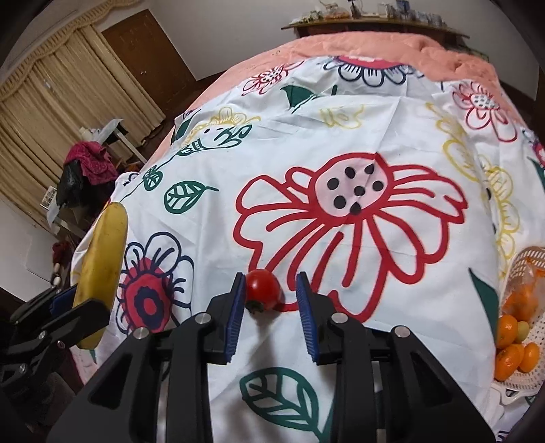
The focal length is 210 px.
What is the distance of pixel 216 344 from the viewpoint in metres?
0.07

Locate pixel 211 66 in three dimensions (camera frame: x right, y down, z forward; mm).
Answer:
(-1003, -2696, 2727)

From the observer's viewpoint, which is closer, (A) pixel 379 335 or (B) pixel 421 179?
(A) pixel 379 335

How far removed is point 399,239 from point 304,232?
7.5 centimetres

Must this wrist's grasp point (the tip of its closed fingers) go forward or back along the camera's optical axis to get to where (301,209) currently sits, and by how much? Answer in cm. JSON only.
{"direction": "forward", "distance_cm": 4.9}

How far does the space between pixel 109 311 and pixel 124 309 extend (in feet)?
0.40

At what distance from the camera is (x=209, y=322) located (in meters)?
0.07

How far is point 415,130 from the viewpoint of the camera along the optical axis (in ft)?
0.57

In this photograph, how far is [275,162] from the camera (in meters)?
0.22

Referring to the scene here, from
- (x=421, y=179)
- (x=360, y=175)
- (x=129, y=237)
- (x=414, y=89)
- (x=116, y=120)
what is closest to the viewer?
(x=421, y=179)

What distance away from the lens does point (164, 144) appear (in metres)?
0.80

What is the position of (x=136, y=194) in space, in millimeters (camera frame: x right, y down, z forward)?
(-181, -40, 239)

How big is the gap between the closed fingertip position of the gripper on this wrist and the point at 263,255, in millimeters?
41

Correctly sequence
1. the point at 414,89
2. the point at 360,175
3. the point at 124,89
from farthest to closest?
the point at 124,89 → the point at 414,89 → the point at 360,175

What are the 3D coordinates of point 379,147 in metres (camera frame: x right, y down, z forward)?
(0.111, -0.078, 0.182)

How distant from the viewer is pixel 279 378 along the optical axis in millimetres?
107

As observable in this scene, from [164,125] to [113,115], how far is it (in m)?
0.86

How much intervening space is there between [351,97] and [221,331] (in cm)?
32.0

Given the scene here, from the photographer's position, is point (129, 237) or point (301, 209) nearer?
point (301, 209)

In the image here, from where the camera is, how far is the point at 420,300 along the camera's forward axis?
0.321ft

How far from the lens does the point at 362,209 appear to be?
15.8cm

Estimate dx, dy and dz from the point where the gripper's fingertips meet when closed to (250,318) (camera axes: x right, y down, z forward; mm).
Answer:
(-16, 33, 14)

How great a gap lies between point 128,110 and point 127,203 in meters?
3.17

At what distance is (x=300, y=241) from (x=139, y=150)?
3.25 meters

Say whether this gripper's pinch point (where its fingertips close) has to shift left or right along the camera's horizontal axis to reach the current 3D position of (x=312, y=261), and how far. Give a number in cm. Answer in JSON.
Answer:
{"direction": "right", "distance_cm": 3.0}

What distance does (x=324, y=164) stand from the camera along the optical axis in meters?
0.20

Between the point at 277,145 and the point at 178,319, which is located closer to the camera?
the point at 178,319
